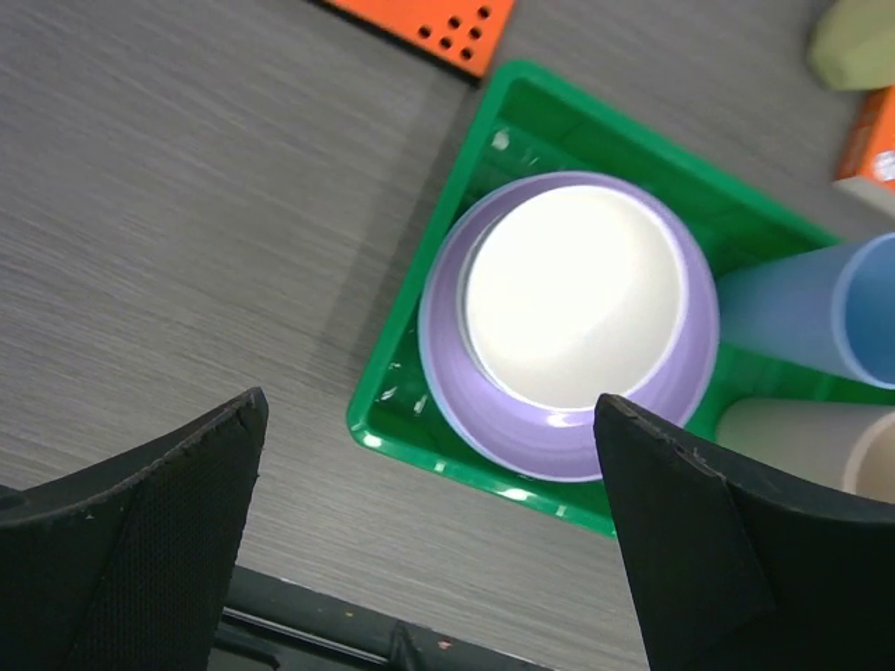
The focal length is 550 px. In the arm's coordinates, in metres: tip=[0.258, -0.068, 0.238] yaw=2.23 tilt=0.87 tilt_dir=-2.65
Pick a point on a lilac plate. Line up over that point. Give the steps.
Lilac plate: pixel (546, 443)
Going straight down, the gripper lands at: (381, 362)
Offset right in the picture ~ 0.104 m
Offset up in the picture ~ -0.054 m
Picture right, in the arm's axes = (cos(yaw), sin(yaw)) = (cos(2.23), sin(2.23)) = (-0.612, 0.790)
Picture up, in the arm's axes = (-sin(yaw), cos(yaw)) = (-0.790, -0.612)
Move = offset right * picture right + offset up * picture up = 0.104 * (-0.612, 0.790) + (-0.054) * (-0.790, -0.612) = (-0.021, 0.115) m
New position = tip + move = (0.258, -0.068) + (-0.021, 0.115) = (0.237, 0.047) m
Distance to move = sqrt((-0.021)**2 + 0.115**2) = 0.117 m
Lined up before moving (within 0.02 m)? 0.117 >= 0.02, so no
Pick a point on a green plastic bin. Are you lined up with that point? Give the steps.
Green plastic bin: pixel (536, 126)
Going straight down, the gripper lands at: (381, 362)
Offset right in the picture ~ 0.106 m
Offset up in the picture ~ 0.155 m
Picture right, in the arm's axes = (cos(yaw), sin(yaw)) = (cos(2.23), sin(2.23)) = (-0.612, 0.790)
Picture up, in the arm's axes = (-sin(yaw), cos(yaw)) = (-0.790, -0.612)
Move = offset right * picture right + offset up * picture up = 0.106 * (-0.612, 0.790) + 0.155 * (-0.790, -0.612) = (-0.187, -0.011) m
New position = tip + move = (0.258, -0.068) + (-0.187, -0.011) = (0.071, -0.079) m
Distance to move = sqrt((-0.187)**2 + (-0.011)**2) = 0.187 m
Lined up (within 0.02 m)? 0.187 >= 0.02, so no
